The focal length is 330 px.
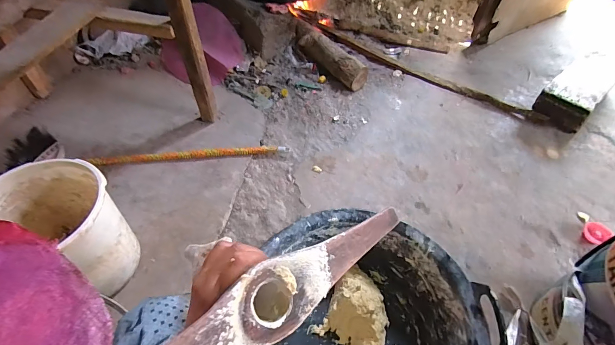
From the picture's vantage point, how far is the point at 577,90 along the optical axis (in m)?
1.08

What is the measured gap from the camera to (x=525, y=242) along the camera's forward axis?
0.85 meters

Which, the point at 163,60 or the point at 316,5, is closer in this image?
the point at 163,60

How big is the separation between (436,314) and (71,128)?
124.4cm

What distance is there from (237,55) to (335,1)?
58.6 centimetres

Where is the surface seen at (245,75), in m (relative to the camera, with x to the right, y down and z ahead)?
(-0.246, -0.385, 1.291)

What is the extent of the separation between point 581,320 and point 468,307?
16.4 cm

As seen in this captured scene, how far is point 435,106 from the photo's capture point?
1.17m

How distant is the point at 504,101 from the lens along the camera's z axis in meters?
1.18

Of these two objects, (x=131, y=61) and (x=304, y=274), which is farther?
(x=131, y=61)

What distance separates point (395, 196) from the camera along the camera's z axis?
0.90 metres

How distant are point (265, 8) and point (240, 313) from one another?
126.2 centimetres

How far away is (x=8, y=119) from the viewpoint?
107.6cm

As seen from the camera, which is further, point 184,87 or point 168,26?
point 184,87

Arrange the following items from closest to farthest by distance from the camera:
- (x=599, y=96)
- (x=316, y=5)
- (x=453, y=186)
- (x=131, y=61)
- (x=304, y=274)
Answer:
(x=304, y=274)
(x=453, y=186)
(x=599, y=96)
(x=131, y=61)
(x=316, y=5)

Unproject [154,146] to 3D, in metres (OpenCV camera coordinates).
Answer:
(-0.484, -0.083, 1.034)

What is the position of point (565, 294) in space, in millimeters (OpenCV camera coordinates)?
(455, 215, 577)

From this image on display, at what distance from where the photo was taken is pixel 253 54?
4.298ft

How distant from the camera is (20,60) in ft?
2.38

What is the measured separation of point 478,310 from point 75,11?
1.14m

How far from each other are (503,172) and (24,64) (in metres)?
1.26

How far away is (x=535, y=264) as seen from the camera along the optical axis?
806 millimetres

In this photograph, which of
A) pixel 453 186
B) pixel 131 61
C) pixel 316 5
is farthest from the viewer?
pixel 316 5
